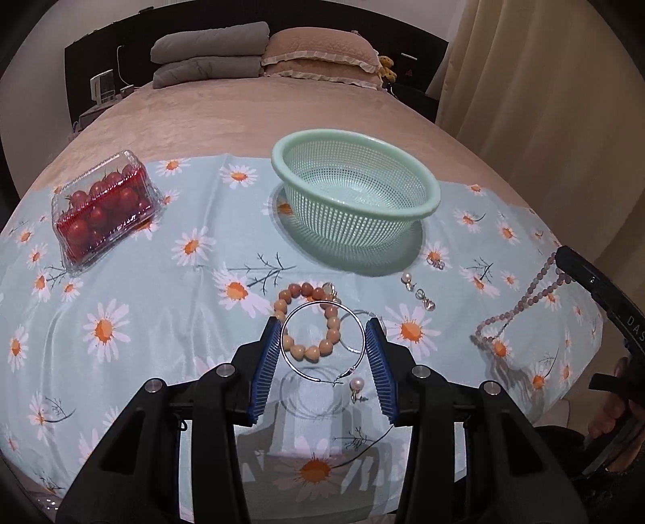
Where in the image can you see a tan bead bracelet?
(282, 302)

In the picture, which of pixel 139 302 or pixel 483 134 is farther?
pixel 483 134

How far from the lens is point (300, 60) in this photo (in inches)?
40.56

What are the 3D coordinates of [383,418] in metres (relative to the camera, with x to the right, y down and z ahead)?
(0.052, 0.132, 0.177)

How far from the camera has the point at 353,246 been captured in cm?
29.7

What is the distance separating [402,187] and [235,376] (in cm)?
34.6

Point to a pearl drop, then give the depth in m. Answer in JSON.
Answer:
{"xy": [357, 384], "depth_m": 0.192}

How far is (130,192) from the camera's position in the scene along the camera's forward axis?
0.234m

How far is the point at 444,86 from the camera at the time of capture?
49.57 inches

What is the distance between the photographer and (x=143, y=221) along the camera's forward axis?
0.263m

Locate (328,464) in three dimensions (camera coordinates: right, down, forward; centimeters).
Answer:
(0.5, 15.9, 14.8)

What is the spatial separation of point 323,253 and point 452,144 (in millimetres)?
764

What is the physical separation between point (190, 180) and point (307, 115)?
1.330 ft

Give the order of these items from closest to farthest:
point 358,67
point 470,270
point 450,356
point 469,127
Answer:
point 450,356
point 470,270
point 358,67
point 469,127

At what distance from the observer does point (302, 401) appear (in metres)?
0.176

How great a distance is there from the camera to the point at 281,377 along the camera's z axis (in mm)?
184

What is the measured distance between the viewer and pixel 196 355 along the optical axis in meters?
0.176

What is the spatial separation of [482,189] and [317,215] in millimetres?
446

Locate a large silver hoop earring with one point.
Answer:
(323, 319)

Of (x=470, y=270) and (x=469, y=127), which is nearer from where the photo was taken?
(x=470, y=270)

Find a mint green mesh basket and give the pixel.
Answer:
(427, 210)
